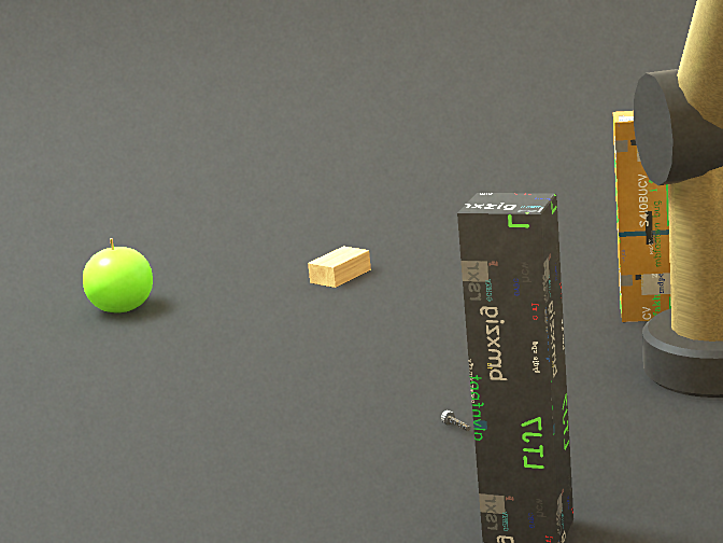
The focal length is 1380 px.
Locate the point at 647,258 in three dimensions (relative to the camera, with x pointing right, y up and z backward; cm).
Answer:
(22.3, 1.1, -107.7)

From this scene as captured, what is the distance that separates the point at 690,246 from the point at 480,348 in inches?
9.88

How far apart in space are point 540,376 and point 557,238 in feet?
0.249

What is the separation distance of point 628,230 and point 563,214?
312 millimetres

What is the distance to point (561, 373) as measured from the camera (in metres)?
0.772

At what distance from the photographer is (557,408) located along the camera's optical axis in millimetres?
767

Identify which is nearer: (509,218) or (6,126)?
(509,218)

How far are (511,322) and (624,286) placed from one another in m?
0.365

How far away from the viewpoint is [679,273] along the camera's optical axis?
0.957 metres

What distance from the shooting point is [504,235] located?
730 mm

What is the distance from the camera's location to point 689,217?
93.5cm

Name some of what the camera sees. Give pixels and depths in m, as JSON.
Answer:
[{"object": "block", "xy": [339, 266], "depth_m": 1.242}, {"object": "box", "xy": [516, 365], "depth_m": 0.753}]

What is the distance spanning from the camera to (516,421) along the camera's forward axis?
0.765 m

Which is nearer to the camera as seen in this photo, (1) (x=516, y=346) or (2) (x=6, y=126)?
(1) (x=516, y=346)

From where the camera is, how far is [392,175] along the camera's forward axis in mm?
1590

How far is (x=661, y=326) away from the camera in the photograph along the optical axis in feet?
3.250

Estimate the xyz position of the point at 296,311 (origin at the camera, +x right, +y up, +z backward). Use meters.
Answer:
(-0.056, -0.035, -1.193)
